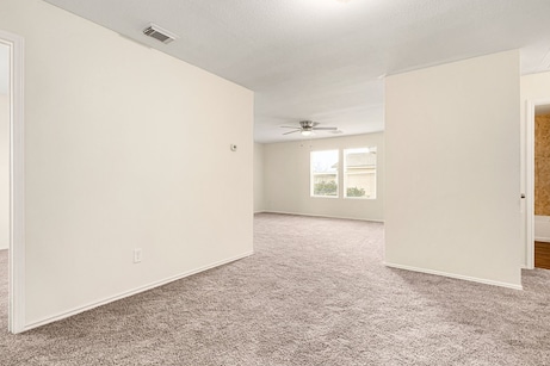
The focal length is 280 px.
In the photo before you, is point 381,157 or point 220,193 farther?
point 381,157

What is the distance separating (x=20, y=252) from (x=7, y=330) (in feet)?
2.02

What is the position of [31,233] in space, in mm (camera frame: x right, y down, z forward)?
(-1901, 390, 1903)

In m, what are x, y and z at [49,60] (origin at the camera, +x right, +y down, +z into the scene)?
(-1.85, -1.00, 2.04)

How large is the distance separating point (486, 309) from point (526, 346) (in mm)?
613

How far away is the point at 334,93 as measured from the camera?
15.8 feet

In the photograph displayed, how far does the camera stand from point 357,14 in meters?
2.49

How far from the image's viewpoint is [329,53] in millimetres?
3236

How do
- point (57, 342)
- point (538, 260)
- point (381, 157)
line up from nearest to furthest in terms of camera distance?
point (57, 342), point (538, 260), point (381, 157)

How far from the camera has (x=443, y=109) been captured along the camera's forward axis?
146 inches

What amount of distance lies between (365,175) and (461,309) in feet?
20.6

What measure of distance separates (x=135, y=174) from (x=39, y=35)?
1.37 m

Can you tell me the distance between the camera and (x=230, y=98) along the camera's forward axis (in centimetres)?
405

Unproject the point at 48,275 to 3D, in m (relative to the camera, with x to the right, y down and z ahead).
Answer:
(-1.84, 0.75, 2.00)

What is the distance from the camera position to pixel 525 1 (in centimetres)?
250

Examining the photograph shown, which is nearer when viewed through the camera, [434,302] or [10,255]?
[10,255]

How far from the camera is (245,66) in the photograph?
11.4 ft

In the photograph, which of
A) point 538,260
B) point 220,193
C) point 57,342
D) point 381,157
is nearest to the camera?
point 57,342

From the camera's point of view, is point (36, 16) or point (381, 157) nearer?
point (36, 16)

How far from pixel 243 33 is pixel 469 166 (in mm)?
2943

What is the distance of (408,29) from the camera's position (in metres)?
2.81

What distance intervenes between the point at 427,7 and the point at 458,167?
6.28 feet

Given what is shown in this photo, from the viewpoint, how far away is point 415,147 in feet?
12.6
